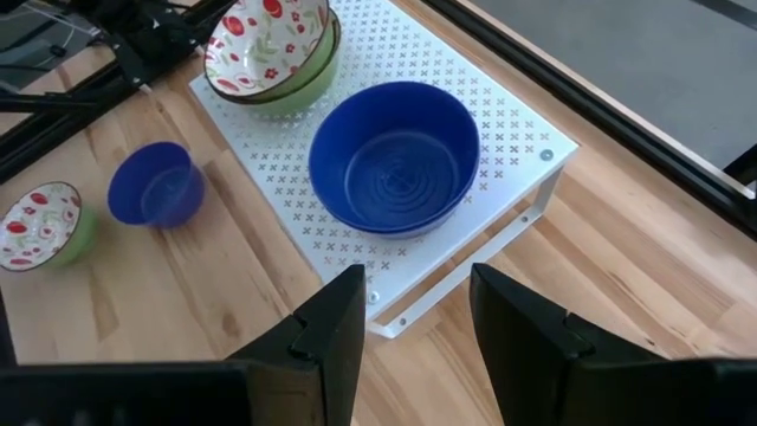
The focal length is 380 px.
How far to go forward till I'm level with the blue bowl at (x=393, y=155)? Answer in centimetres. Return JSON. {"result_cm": 21}
